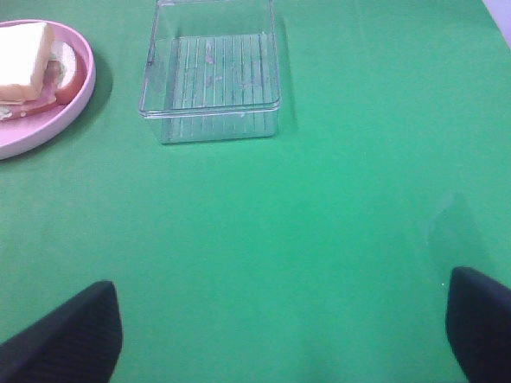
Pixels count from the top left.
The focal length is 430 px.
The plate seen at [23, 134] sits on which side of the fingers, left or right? It's left for the plate.
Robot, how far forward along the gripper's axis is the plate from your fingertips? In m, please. I'd say 0.33 m.
